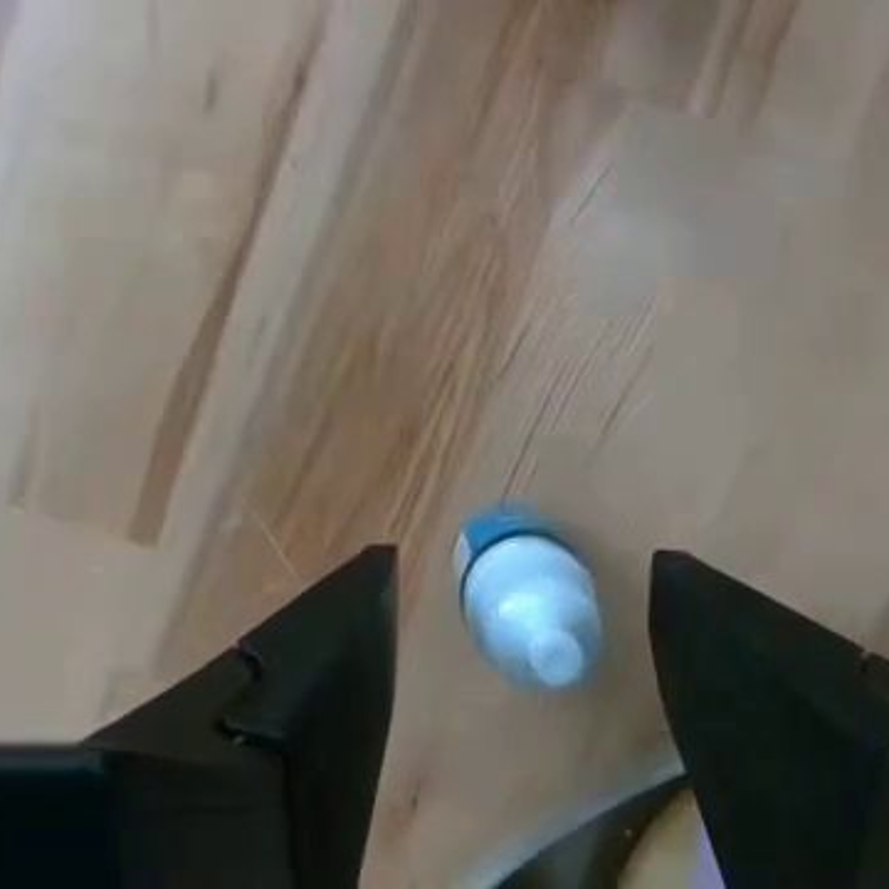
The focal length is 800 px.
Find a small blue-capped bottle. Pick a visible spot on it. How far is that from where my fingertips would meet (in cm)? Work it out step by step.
Where the fingertips would meet: pixel (540, 591), depth: about 11.0 cm
Small blue-capped bottle: pixel (527, 591), depth: about 9.5 cm
Forward = object depth - fingertip depth = 9.5 - 11.0 = -1.5 cm
Right of the fingertips: about -0.3 cm
Down from the fingertips: about -0.2 cm
Straight-line distance = sqrt(forward^2 + right^2 + down^2) = sqrt((-1.5)^2 + (-0.3)^2 + (-0.2)^2) = 1.5 cm
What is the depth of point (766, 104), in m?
0.131
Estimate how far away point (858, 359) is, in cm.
13.5
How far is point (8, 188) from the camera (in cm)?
12.7
